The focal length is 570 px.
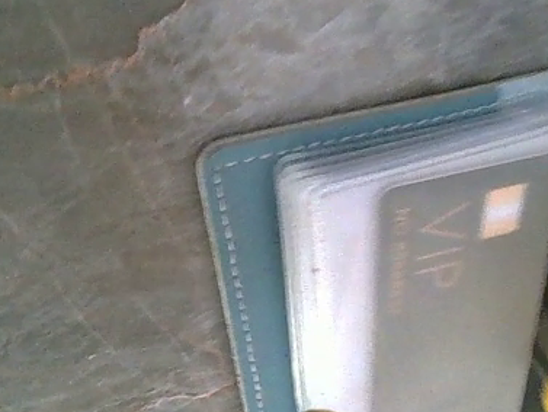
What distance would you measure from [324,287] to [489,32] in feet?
0.18

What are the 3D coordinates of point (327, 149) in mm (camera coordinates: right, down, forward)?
(10, -10, 105)

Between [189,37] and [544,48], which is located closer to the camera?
[189,37]

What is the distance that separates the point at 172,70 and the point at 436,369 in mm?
85

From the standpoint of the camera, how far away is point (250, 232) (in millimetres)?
111

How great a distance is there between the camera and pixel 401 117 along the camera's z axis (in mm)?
108

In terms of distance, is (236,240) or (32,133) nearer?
(32,133)

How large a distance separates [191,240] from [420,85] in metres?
0.05

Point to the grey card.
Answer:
[455, 303]

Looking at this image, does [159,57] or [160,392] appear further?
[160,392]

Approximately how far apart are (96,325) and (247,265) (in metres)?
0.03

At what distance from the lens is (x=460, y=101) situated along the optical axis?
0.361 feet

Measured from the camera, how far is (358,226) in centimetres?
9.9

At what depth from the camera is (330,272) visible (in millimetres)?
103

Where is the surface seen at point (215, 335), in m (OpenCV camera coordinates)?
(-0.012, 0.028, 0.122)

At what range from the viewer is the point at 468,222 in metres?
0.11

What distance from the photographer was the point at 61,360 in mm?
113

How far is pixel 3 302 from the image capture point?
0.338 ft
